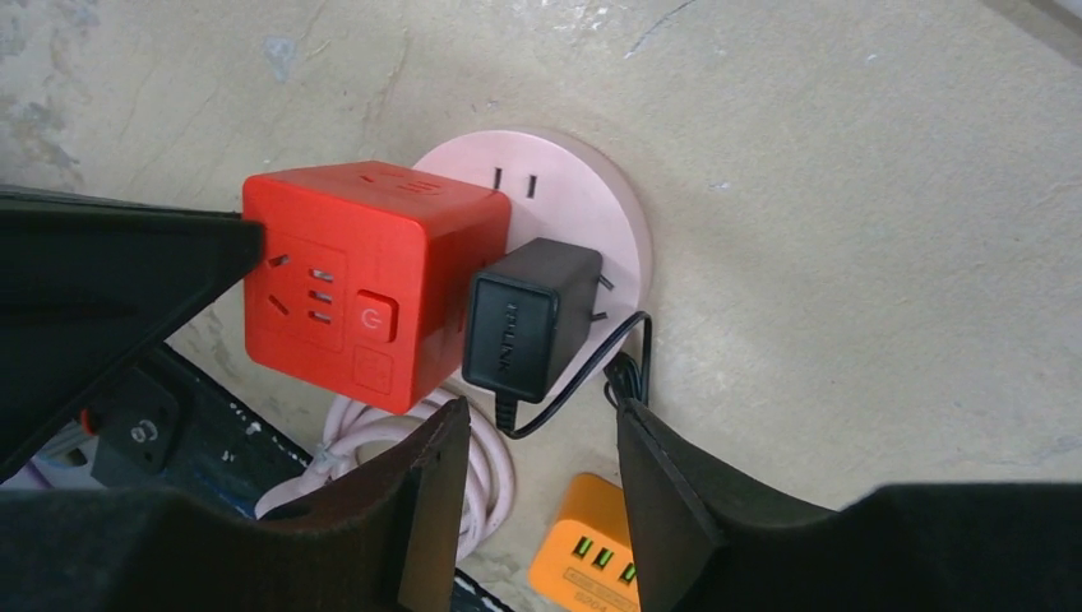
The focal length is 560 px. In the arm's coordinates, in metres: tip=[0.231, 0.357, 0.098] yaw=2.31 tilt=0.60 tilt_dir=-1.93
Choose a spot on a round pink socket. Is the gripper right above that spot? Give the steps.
Round pink socket: pixel (576, 207)
Where the gripper would land: (554, 397)
Offset right in the picture: about -0.006 m (as if seen from straight overhead; perspective puts the point's pixel right of the landing spot)
Offset up in the picture: about 0.048 m
Picture right, in the arm's axes = (cos(yaw), sin(yaw)) = (cos(2.31), sin(2.31)) = (-0.674, 0.739)
Picture up, in the arm's axes = (-sin(yaw), cos(yaw)) = (-0.739, -0.674)
Move = offset right * picture right + offset up * picture up = -0.006 * (-0.674, 0.739) + 0.048 * (-0.739, -0.674) = (-0.031, -0.037) m
Goal = tip + move = (0.231, 0.357) + (-0.031, -0.037) = (0.200, 0.320) m
Length of the move = sqrt((-0.031)^2 + (-0.037)^2) = 0.048 m
Lined up (within 0.02 m)? 0.048 >= 0.02, so no
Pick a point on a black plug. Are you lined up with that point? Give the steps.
Black plug: pixel (535, 290)
Where the gripper would land: (554, 397)
Offset right in the picture: about -0.004 m
Offset up in the picture: about 0.032 m
Picture right, in the arm's axes = (cos(yaw), sin(yaw)) = (cos(2.31), sin(2.31)) = (-0.674, 0.739)
Picture up, in the arm's axes = (-sin(yaw), cos(yaw)) = (-0.739, -0.674)
Move = offset right * picture right + offset up * picture up = -0.004 * (-0.674, 0.739) + 0.032 * (-0.739, -0.674) = (-0.021, -0.025) m
Goal = tip + move = (0.231, 0.357) + (-0.021, -0.025) = (0.210, 0.332) m
Length of the move = sqrt((-0.021)^2 + (-0.025)^2) = 0.033 m
Lined up (within 0.02 m)? 0.033 >= 0.02, so no
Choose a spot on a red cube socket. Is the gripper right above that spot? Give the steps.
Red cube socket: pixel (384, 232)
Where the gripper would land: (554, 397)
Offset right in the picture: about -0.040 m
Offset up in the picture: about 0.046 m
Picture right, in the arm's axes = (cos(yaw), sin(yaw)) = (cos(2.31), sin(2.31)) = (-0.674, 0.739)
Picture up, in the arm's axes = (-sin(yaw), cos(yaw)) = (-0.739, -0.674)
Move = offset right * picture right + offset up * picture up = -0.040 * (-0.674, 0.739) + 0.046 * (-0.739, -0.674) = (-0.007, -0.061) m
Goal = tip + move = (0.231, 0.357) + (-0.007, -0.061) = (0.224, 0.296) m
Length of the move = sqrt((-0.007)^2 + (-0.061)^2) = 0.061 m
Lined up (within 0.02 m)? 0.061 >= 0.02, so no
